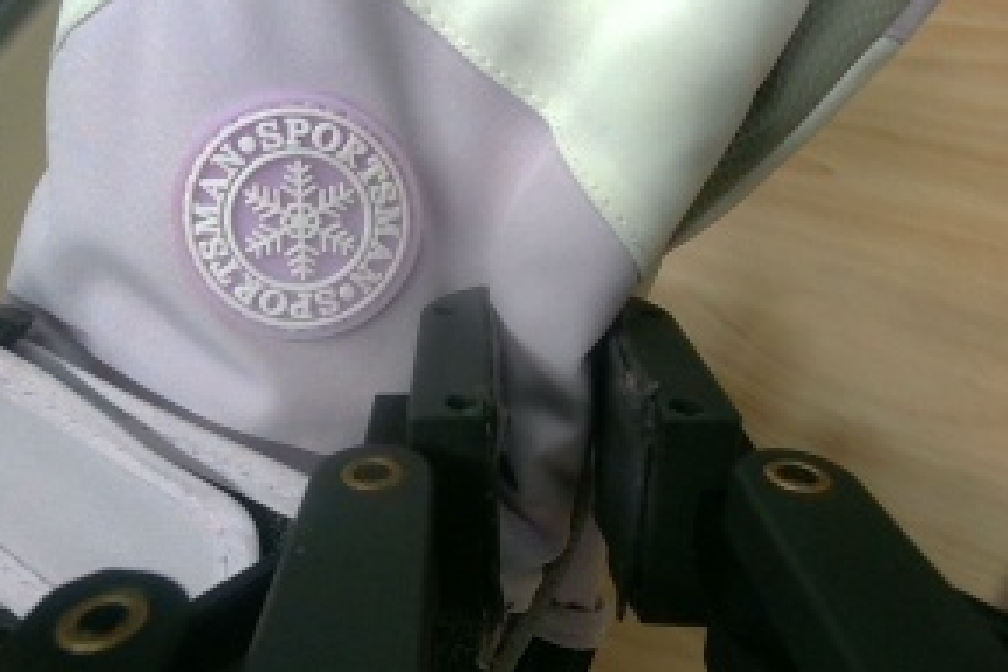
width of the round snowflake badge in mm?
27 millimetres

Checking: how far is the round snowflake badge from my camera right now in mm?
89 millimetres

